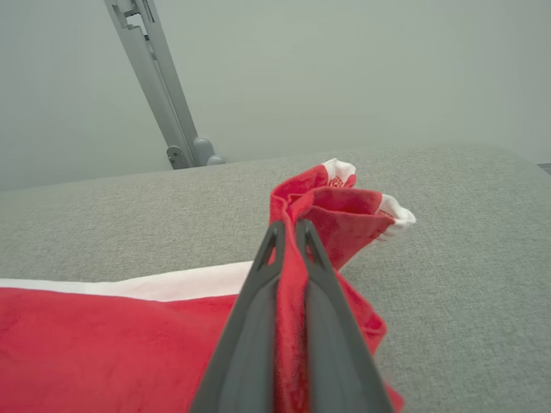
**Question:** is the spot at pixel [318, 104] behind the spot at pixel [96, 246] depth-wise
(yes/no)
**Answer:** yes

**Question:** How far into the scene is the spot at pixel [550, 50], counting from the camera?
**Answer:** roughly 517 millimeters

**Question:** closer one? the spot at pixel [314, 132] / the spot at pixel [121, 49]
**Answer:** the spot at pixel [121, 49]

